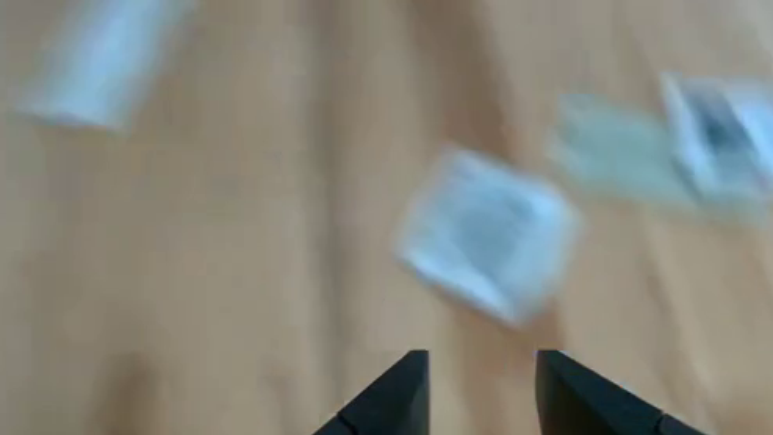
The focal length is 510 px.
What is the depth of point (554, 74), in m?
0.237
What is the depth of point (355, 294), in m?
0.188
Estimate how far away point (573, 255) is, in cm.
20.0
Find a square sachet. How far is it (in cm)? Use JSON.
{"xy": [488, 235], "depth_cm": 20.0}
